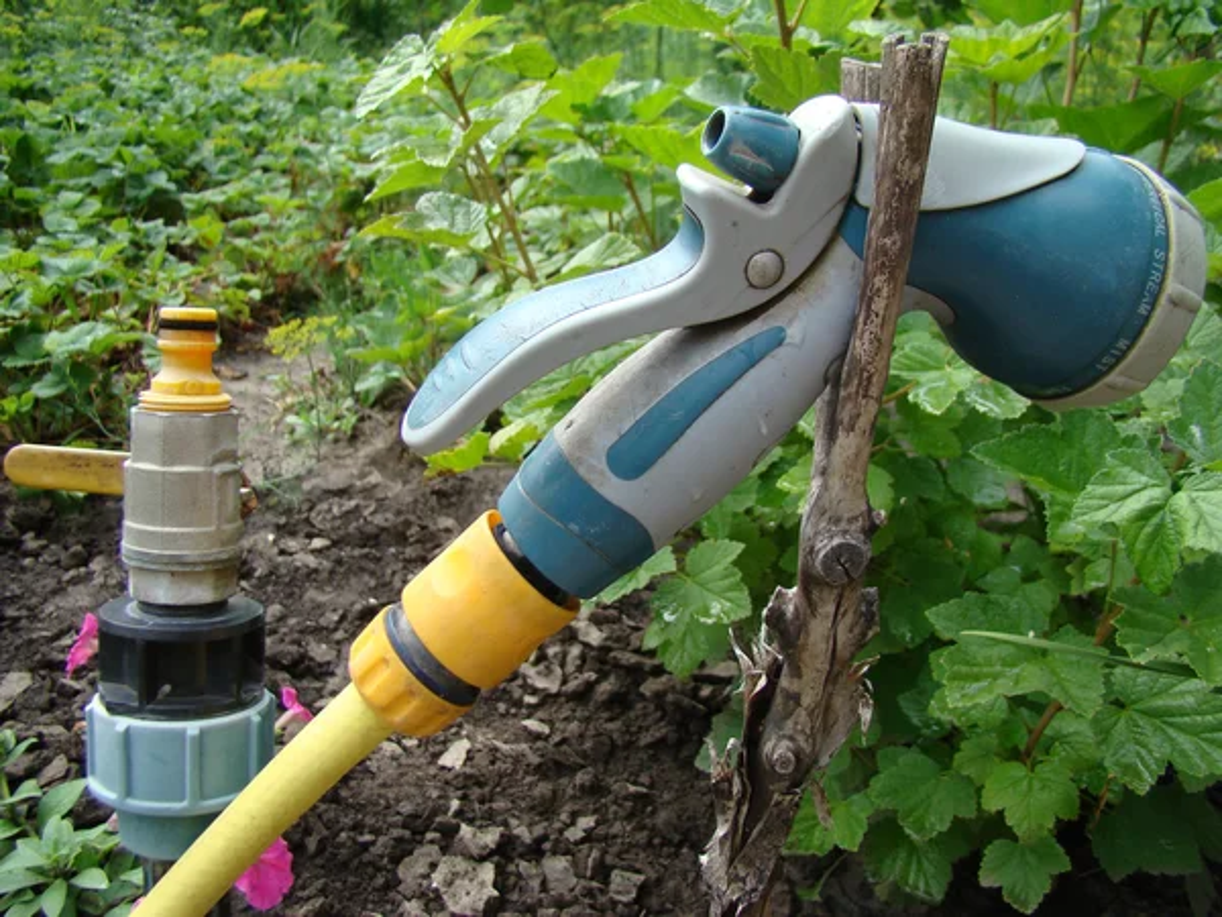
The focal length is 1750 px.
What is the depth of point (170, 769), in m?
0.493
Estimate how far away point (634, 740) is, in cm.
62.6
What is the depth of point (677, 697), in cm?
64.2
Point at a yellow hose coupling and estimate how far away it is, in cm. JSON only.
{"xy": [453, 634], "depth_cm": 44.2}
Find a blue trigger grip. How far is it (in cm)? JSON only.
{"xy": [538, 341], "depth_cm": 40.9}
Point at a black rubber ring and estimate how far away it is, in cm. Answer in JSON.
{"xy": [426, 663], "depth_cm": 44.8}
